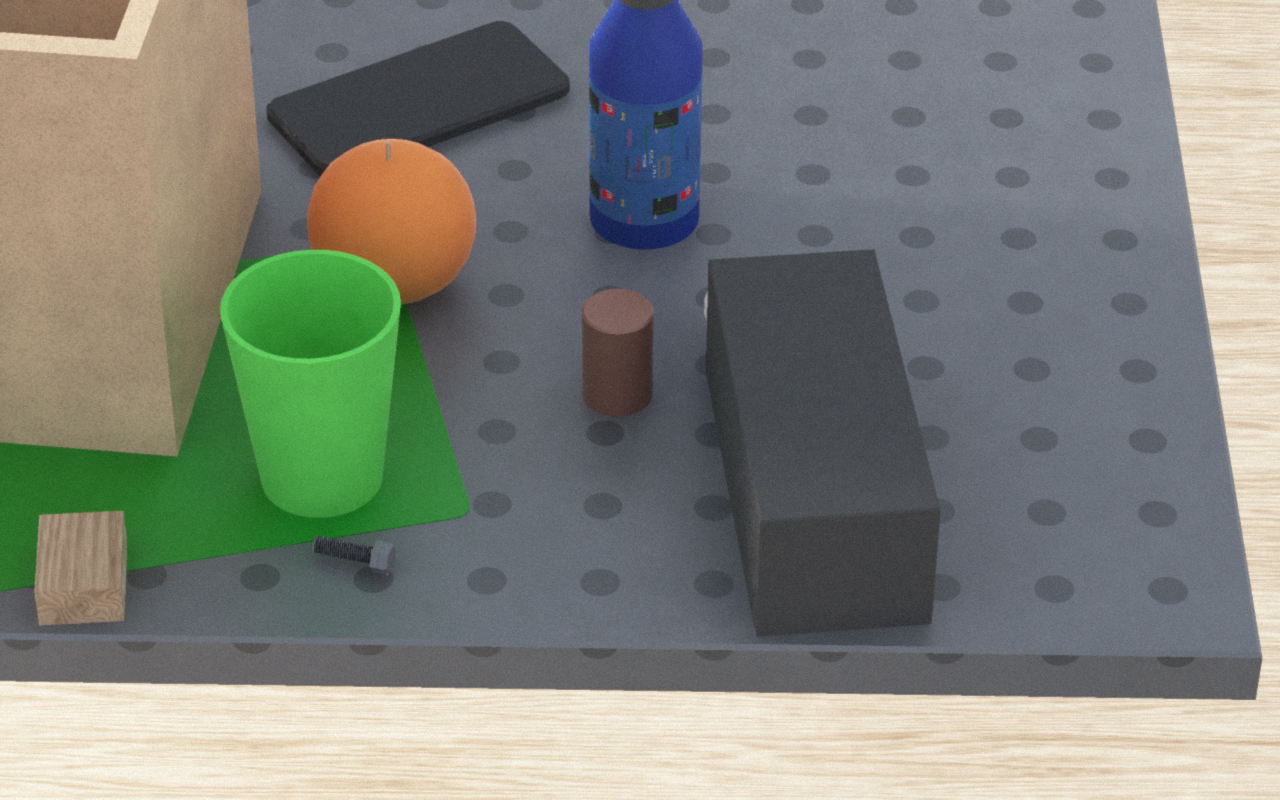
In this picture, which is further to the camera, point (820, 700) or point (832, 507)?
point (820, 700)

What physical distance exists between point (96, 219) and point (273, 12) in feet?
1.241

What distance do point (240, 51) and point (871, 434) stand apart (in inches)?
14.81

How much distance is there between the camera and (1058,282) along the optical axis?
5.805 ft

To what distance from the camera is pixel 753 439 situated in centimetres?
157.8

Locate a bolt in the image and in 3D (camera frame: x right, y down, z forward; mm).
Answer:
[359,552], at (-123, 67, 1610)

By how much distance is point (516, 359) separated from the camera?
172.3 cm

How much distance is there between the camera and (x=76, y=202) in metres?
1.580

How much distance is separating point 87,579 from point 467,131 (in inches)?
14.98

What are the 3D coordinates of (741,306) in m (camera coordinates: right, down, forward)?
(0.045, -0.042, 1.646)

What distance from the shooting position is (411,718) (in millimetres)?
2798

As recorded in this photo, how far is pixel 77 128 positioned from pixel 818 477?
0.346m

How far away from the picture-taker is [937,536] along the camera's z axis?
61.22 inches

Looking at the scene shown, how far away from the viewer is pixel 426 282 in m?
1.721

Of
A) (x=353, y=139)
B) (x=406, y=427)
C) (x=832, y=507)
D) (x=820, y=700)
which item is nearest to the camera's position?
(x=832, y=507)

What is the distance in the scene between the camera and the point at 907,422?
1.587 m

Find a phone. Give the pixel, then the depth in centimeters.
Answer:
(420, 94), 186.9 centimeters

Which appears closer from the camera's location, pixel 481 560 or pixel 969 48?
pixel 481 560

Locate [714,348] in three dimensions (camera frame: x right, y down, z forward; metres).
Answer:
(0.034, -0.023, 1.672)
